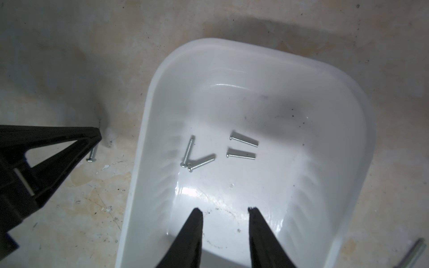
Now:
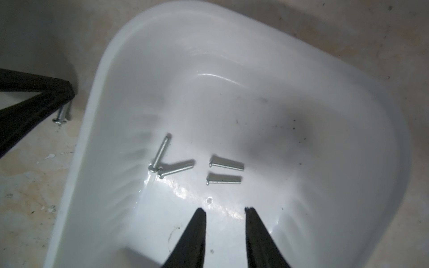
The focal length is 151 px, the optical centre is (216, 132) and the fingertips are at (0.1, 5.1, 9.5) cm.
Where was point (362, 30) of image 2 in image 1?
[337, 27]
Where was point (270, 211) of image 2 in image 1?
[283, 188]
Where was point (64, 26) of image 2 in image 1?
[109, 69]
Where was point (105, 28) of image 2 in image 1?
[138, 64]
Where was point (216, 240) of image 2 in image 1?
[240, 219]
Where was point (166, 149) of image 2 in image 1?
[192, 148]
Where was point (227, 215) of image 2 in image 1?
[247, 196]
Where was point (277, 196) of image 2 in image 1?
[288, 174]
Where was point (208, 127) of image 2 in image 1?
[223, 125]
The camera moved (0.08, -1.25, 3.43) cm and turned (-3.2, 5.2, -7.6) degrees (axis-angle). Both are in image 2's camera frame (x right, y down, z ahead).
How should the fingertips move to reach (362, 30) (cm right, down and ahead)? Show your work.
Same point in image 1: (337, 27)
Lens distortion: small
With the camera's turn undone = (337, 27) rotated by (3.2, -5.2, 7.6) degrees = (332, 38)
Disparity in x = 332 - 362 = -30 px
Pixels from centre = 332 - 216 = 116 px
Depth = (focal length · move right - pixels from centre · move ahead) / disparity = (151 · 0.08 - 116 · 3.43) / (-30) = (12.08 - 397.88) / (-30) = -385.8 / (-30) = 12.9 cm
Right of the camera ≈ 12.5 cm
Down from the camera ≈ -8.2 cm
From the fingertips = (right, down, depth) - fingertips = (12.5, -8.2, 12.9) - (0.1, 5.1, 9.5) = (12.4, -13.3, 3.4) cm
If I closed now, would that point be between the fingertips? no
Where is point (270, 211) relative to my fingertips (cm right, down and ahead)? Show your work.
Same point in image 1: (283, 188)
Lens distortion: small
With the camera's turn undone = (283, 188) rotated by (3.2, -5.2, 7.6) degrees = (259, 184)
Disparity in y = 184 - 211 = -27 px
Pixels from centre = 184 - 132 = 52 px
Depth = (focal length · move down - pixels from centre · move ahead) / disparity = (151 · (-1.25) - 52 · 3.43) / (-27) = (-188.75 - 178.36) / (-27) = -367.11 / (-27) = 13.6 cm
Right of the camera ≈ 4.8 cm
Down from the camera ≈ 6.7 cm
From the fingertips = (right, down, depth) - fingertips = (4.8, 6.7, 13.6) - (0.1, 5.1, 9.5) = (4.7, 1.6, 4.1) cm
If I closed now, would that point be between the fingertips? no
